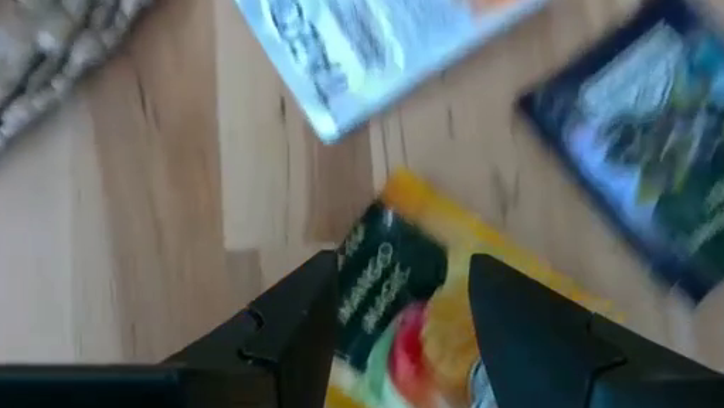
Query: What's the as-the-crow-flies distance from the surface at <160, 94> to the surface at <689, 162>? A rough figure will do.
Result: 156 millimeters
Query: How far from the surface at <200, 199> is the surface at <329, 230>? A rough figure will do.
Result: 38 millimeters
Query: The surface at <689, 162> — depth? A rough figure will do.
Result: 129 millimeters
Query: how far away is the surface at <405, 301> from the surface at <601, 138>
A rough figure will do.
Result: 73 millimeters
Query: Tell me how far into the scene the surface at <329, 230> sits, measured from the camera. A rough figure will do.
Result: 131 millimeters
